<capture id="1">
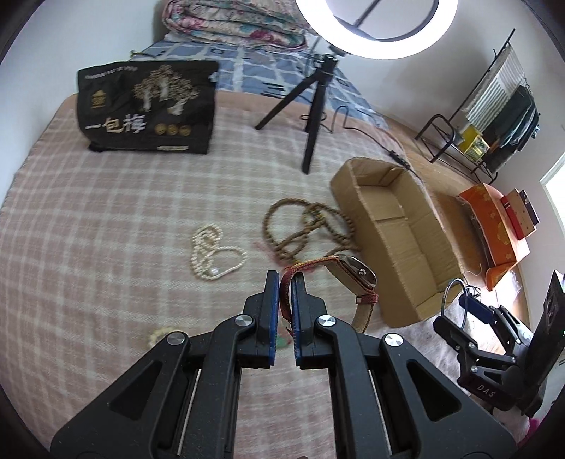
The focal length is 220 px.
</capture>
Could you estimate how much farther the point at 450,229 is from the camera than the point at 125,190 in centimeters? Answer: approx. 84.0 cm
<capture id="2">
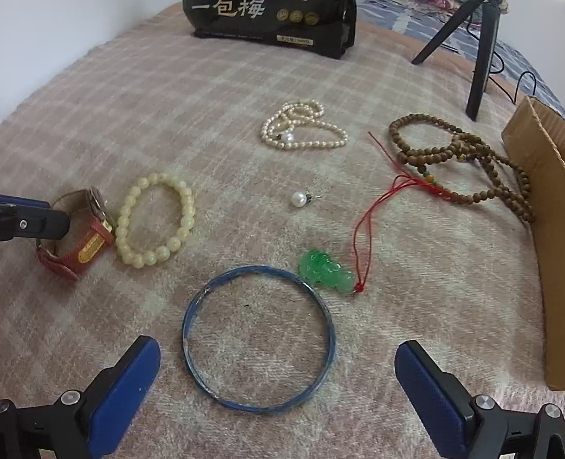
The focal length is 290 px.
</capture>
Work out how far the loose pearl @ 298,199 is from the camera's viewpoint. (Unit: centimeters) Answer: approx. 16.0 cm
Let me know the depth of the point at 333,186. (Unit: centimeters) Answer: approx. 17.2 cm
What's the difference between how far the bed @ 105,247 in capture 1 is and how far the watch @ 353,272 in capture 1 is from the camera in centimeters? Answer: approx. 6.9 cm
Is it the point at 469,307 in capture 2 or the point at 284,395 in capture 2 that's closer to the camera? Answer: the point at 284,395 in capture 2
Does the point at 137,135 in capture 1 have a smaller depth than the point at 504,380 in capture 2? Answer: no
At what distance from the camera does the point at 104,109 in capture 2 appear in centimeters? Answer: approx. 22.9 cm
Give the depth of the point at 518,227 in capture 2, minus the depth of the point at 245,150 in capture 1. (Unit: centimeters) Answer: -18.6 cm
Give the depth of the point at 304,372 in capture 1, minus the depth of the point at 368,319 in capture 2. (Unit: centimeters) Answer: 7.1 cm
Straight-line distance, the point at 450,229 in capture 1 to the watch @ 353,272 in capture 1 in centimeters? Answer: approx. 139.0 cm
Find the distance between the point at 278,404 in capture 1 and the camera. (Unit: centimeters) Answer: approx. 17.1 cm
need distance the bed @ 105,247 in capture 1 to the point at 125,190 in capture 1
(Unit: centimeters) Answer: approx. 8.6 cm
